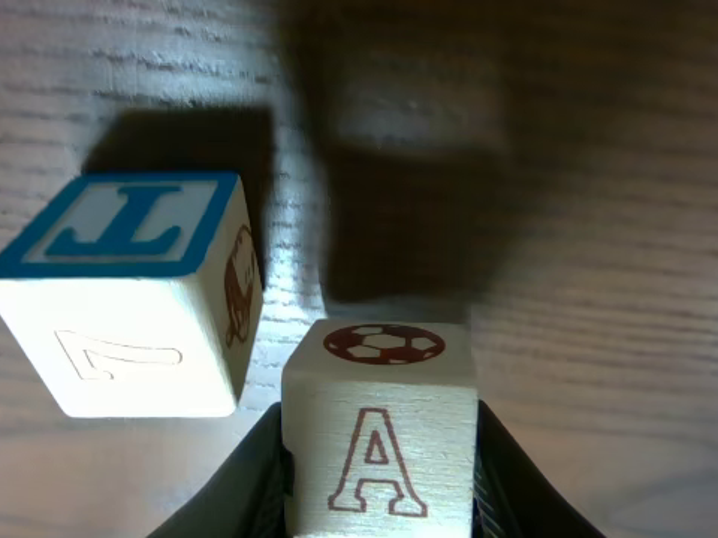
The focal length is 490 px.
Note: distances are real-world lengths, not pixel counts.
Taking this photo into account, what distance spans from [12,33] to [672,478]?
0.200 m

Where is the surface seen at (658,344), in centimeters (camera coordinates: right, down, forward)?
(7.2, 1.8, 11.4)

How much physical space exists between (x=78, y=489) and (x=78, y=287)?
0.409 feet

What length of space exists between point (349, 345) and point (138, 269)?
1.51 inches

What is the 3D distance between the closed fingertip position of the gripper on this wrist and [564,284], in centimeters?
5.3

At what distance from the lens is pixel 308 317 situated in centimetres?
10.8

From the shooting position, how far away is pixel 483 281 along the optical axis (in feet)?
0.334

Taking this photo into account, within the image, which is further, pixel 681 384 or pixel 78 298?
pixel 681 384

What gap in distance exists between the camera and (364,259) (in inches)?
3.86

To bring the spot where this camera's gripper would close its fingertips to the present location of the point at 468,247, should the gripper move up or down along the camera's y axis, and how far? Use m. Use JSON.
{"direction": "up", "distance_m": 0.039}

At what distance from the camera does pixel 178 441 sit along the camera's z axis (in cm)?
13.9

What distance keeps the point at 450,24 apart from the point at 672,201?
0.178 feet

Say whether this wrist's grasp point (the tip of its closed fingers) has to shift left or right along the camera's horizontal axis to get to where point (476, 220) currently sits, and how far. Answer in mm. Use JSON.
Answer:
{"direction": "right", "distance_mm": 20}

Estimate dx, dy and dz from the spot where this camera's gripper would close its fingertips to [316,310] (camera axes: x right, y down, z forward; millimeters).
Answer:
(-11, -25, 12)

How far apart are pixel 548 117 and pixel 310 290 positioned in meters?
0.056

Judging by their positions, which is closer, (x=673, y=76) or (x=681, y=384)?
(x=673, y=76)

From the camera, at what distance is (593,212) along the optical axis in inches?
3.58

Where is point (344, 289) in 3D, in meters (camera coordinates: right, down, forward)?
(-0.003, 0.004, 0.103)

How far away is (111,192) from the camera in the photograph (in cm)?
8.1

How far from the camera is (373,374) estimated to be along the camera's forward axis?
0.256 feet

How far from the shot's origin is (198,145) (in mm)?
83

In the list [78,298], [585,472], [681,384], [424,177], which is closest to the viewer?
[78,298]

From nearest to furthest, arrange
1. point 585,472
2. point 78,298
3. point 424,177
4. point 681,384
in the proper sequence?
point 78,298 < point 424,177 < point 681,384 < point 585,472

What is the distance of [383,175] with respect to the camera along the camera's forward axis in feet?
0.284

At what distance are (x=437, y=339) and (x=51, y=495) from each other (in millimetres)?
146

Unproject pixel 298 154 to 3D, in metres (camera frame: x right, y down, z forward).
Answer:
(-0.010, -0.020, 0.084)

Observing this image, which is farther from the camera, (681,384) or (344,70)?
(681,384)
